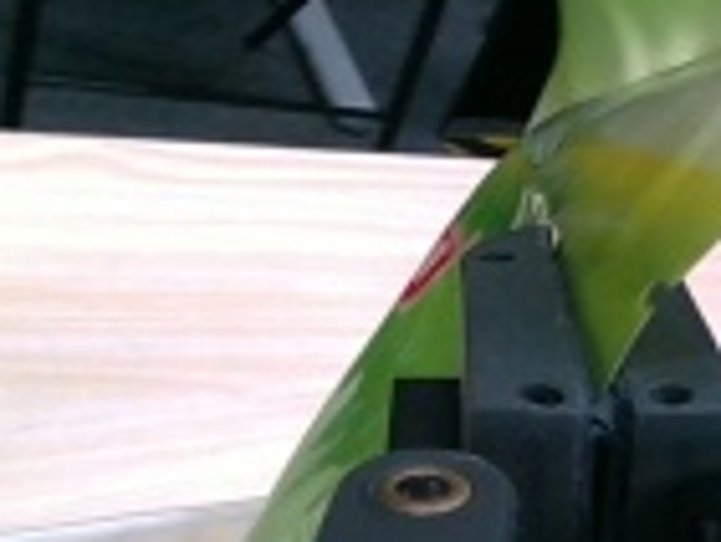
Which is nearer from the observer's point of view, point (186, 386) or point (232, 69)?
point (186, 386)

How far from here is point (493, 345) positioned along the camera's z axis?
0.093 metres

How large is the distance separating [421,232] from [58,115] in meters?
1.006

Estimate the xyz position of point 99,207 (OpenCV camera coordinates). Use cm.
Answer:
(-8.7, -2.1, 38.7)

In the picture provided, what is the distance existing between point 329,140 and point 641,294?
144.2 cm

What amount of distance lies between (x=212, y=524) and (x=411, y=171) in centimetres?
28.6

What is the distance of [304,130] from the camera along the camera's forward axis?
1532 mm

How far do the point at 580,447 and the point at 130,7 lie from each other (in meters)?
1.588

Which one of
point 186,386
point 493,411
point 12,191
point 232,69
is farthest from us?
point 232,69

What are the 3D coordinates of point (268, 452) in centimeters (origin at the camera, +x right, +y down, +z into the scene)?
(-2.7, 5.5, 33.8)

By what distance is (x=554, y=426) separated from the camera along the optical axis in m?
0.082

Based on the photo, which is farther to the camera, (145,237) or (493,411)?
(145,237)

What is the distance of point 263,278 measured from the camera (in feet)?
1.285

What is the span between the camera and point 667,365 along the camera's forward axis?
0.292 ft

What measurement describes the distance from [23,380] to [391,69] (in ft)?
4.725

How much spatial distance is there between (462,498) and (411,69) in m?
1.229

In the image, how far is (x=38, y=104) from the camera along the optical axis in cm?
136.2

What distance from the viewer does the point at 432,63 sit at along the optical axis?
1.776 metres

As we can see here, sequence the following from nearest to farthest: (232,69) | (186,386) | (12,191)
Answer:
(186,386), (12,191), (232,69)

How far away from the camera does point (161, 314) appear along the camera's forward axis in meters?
0.362

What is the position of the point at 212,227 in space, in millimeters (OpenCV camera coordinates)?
(-51, -15, 401)

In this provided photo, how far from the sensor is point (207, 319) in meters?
0.369

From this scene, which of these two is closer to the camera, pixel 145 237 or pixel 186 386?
pixel 186 386
